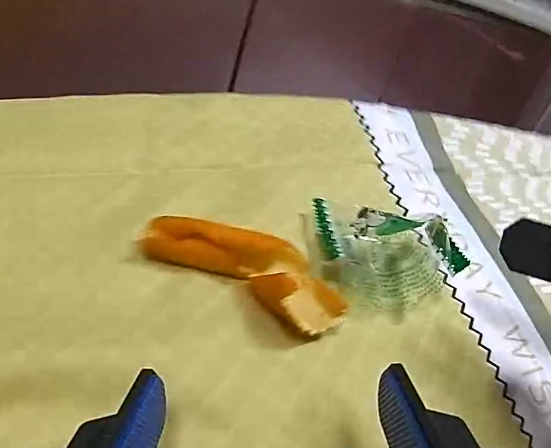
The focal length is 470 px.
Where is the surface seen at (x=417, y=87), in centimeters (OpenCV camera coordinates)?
(29.7, -29.0, 91.9)

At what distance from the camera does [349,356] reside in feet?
0.594

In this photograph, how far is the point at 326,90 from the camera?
2.493 feet

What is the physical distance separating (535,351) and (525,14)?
3.528 ft

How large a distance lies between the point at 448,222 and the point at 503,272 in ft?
0.149

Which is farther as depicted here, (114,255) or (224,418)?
(114,255)

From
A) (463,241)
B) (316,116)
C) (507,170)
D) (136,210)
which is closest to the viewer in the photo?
(136,210)

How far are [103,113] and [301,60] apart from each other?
1.612 feet

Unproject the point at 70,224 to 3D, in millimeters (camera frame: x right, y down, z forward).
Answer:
(-88, -1, 188)

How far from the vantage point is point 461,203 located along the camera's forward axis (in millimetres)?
293

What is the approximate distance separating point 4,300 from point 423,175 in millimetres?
255

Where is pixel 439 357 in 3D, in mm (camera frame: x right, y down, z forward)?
(73, 59, 194)

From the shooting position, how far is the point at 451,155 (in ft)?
1.073

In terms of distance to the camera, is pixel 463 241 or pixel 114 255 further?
pixel 463 241

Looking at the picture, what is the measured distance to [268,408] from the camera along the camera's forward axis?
154 millimetres

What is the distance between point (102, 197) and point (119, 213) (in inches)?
0.52

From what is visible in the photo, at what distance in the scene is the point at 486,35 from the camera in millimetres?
938

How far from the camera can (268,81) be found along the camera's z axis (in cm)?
66.9

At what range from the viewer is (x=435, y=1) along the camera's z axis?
0.764 meters

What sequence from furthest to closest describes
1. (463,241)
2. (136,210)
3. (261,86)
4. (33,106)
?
1. (261,86)
2. (463,241)
3. (33,106)
4. (136,210)

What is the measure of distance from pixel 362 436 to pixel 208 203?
126mm

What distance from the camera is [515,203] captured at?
1.043 feet

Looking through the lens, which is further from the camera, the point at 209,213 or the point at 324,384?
the point at 209,213
